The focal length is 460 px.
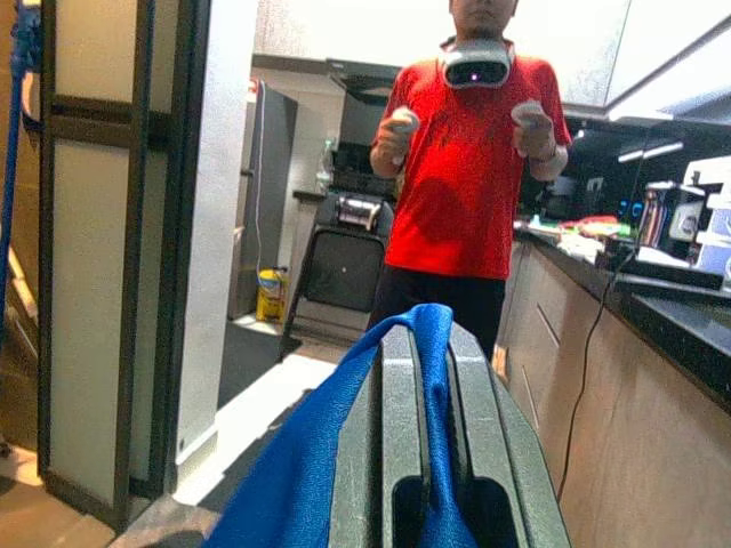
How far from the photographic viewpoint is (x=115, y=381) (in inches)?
39.27

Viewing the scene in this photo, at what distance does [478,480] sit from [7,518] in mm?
1380

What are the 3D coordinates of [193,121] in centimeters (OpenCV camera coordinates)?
(-37.8, -32.5, 99.6)

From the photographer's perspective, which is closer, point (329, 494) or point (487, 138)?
point (329, 494)

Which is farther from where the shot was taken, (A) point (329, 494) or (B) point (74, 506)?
(B) point (74, 506)

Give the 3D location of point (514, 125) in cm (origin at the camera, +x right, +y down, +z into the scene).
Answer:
(33.9, -33.4, 105.1)

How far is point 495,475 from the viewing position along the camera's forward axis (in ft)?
0.22

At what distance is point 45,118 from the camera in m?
0.98

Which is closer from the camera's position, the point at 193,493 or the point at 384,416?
the point at 384,416

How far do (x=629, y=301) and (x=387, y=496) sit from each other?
840 millimetres

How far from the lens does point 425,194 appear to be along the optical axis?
1.11 metres

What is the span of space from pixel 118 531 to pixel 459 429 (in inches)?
50.13

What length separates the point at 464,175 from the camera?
1077 mm

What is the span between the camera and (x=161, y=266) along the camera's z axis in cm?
103.0

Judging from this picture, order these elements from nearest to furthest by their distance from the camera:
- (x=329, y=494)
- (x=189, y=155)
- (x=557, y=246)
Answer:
(x=329, y=494) < (x=189, y=155) < (x=557, y=246)

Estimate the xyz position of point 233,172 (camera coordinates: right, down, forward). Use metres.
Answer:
(-0.348, -0.255, 1.198)

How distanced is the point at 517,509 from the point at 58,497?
4.545ft

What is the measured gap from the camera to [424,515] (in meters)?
0.07

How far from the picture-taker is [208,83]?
103.1 centimetres

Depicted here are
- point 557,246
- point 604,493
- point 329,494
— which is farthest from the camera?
point 557,246

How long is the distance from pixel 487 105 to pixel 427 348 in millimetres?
1075

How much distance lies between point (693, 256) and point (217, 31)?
140.3cm

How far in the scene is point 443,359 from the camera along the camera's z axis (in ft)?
0.29
